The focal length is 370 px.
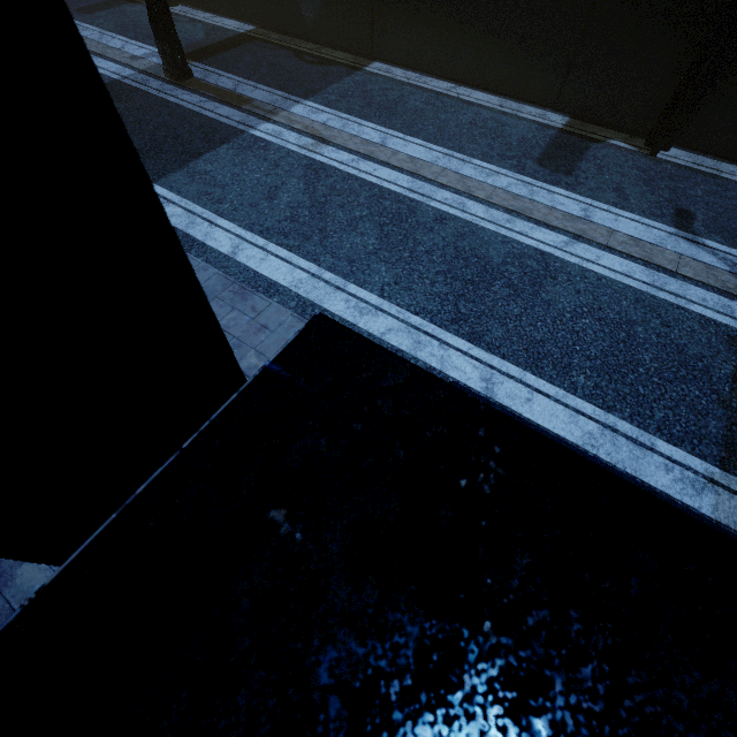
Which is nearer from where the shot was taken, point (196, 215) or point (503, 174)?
point (196, 215)

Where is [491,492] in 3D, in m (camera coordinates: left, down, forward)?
(-0.21, 0.22, 0.64)

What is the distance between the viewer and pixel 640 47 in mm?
8477

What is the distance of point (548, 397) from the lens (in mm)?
5207

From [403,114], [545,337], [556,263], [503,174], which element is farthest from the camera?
[403,114]

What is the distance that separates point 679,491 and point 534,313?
3.06m

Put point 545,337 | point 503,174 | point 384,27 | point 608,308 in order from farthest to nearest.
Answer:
point 384,27 → point 503,174 → point 608,308 → point 545,337

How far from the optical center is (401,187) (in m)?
7.96

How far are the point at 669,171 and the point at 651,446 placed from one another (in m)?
7.56

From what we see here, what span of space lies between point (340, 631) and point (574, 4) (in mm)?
12932

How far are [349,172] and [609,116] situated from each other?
7210mm

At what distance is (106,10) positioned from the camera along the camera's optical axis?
13.8 metres

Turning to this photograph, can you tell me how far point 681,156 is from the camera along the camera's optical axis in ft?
29.6

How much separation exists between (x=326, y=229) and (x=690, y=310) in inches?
257

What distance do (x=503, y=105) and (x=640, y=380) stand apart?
8.98m

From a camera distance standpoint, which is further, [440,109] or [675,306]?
[440,109]

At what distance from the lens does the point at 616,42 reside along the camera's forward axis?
340 inches

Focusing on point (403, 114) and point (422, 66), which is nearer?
point (403, 114)

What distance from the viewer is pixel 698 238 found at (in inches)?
286

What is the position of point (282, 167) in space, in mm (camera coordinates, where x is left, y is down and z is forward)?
(1923, -4503, 8258)

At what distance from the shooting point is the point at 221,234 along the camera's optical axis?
695 centimetres

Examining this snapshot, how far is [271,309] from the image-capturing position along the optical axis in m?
5.97

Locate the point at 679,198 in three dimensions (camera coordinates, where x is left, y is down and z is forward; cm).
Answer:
(-678, -369, 802)
